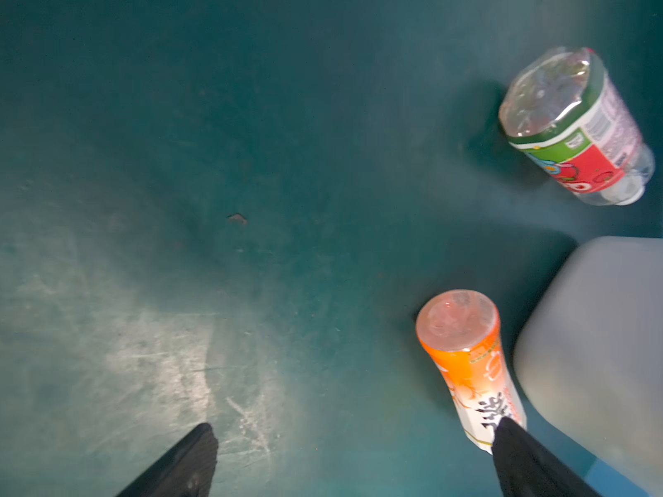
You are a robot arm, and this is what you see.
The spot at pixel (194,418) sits 16.2cm from the camera.
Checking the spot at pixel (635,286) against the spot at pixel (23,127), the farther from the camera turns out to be the spot at pixel (635,286).
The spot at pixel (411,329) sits 22.2cm from the camera.
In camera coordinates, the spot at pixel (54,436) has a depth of 13.6cm.
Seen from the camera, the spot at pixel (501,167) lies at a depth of 23.0cm.
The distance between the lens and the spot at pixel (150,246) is 13.9cm.
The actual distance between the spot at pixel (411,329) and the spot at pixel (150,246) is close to 18.4cm.
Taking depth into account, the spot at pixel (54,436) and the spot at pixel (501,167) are 32.6cm apart.
